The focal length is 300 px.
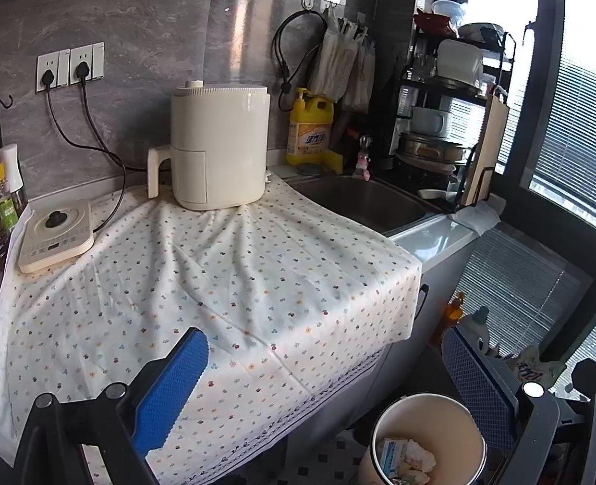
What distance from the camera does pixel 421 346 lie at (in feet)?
3.151

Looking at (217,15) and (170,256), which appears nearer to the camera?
(170,256)

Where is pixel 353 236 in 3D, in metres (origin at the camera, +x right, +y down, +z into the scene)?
(0.104, -0.012, 0.554)

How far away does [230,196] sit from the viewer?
60.2 cm

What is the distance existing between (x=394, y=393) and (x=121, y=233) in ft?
3.970

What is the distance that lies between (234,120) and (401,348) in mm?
740

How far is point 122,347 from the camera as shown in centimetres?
30.1

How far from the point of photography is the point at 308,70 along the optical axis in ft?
2.644

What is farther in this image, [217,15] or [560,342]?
[560,342]

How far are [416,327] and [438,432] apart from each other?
0.316m

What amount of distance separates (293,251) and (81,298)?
363 mm

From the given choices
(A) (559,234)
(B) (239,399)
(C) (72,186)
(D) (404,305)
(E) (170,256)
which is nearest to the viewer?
(B) (239,399)

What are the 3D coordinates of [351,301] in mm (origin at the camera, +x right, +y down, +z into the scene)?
(77, 84, 414)

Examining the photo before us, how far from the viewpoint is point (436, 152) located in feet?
2.396

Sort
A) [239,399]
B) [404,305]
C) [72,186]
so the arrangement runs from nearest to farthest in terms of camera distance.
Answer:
[239,399] → [404,305] → [72,186]

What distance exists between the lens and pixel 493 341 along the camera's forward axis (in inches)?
34.96

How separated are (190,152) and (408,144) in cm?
60.6

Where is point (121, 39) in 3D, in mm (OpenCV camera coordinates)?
(-425, -469, 473)

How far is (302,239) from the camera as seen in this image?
1.790 feet

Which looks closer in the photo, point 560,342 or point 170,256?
point 170,256

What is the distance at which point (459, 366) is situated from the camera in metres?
0.088

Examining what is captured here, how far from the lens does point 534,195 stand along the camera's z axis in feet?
2.227

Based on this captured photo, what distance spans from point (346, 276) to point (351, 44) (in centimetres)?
72.9
